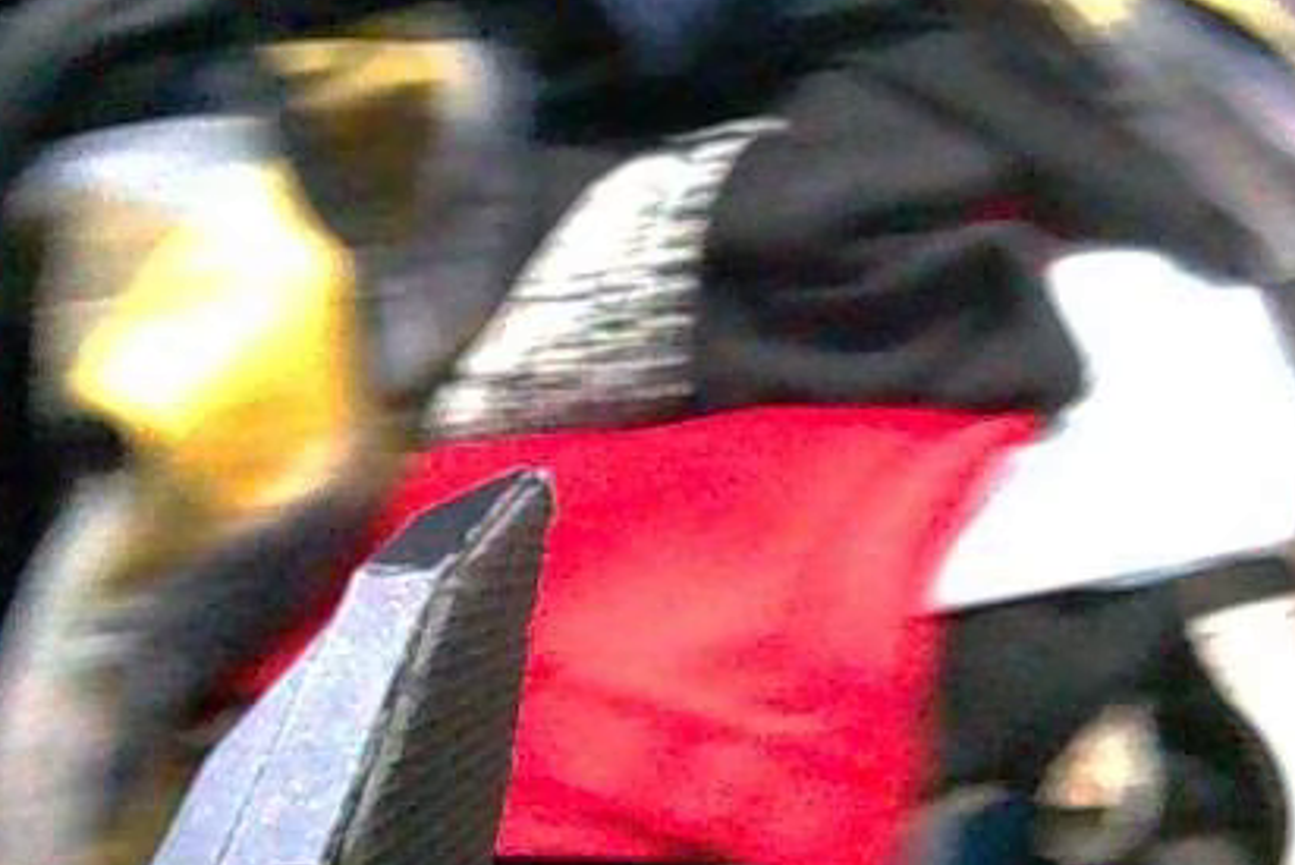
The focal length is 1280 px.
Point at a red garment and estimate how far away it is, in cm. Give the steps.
Location: (693, 602)
Opposite edges: (689, 864), (715, 418)
Size in the image = sqrt((715 - 689)^2 + (864 - 418)^2) = 447 px
True size ≈ 6.8 cm
Depth = focal length * true size / size in the image = 1280 * 6.8 / 447 = 19.5 cm
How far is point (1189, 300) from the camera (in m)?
0.257
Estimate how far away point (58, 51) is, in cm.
19.5
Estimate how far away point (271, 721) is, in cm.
7.5
